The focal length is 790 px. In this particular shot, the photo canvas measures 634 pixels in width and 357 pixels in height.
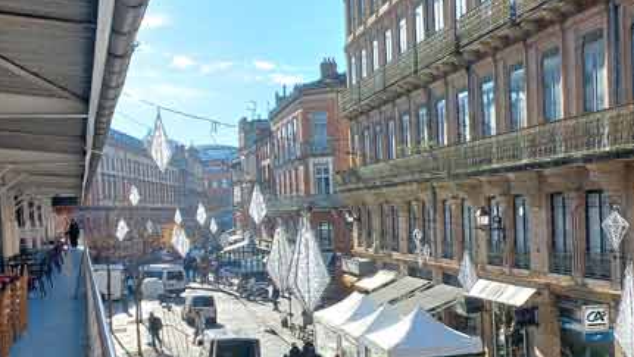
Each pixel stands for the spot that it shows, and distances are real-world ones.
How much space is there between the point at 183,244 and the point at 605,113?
1009 inches

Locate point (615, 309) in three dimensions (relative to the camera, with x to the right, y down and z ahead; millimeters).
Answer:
(6815, 2980, 17537)

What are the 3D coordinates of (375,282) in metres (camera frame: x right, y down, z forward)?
(2.56, 4.53, 34.08)

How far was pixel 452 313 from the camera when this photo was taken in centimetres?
2772

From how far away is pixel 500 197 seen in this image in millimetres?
23553

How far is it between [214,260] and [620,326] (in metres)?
52.4

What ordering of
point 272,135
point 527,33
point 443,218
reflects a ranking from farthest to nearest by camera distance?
point 272,135, point 443,218, point 527,33

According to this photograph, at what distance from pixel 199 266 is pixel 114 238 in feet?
43.6

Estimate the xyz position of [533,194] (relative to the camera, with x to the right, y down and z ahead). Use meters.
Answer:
(5.86, 0.44, 21.17)

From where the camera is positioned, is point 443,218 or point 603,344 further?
point 443,218

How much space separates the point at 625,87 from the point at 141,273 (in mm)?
35728

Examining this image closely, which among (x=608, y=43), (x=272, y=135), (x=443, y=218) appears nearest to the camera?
(x=608, y=43)

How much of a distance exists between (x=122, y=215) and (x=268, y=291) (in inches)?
1117

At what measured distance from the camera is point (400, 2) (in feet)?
106

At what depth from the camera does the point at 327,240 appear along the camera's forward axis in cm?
5280

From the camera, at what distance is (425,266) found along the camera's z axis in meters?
30.0

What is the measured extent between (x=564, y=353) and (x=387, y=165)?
45.0ft

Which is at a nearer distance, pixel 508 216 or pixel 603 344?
pixel 603 344

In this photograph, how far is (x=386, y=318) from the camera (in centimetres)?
2026

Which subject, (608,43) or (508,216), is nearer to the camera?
(608,43)

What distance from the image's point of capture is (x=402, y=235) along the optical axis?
1307 inches

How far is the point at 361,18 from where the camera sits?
3899 centimetres

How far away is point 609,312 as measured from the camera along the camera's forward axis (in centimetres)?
1750
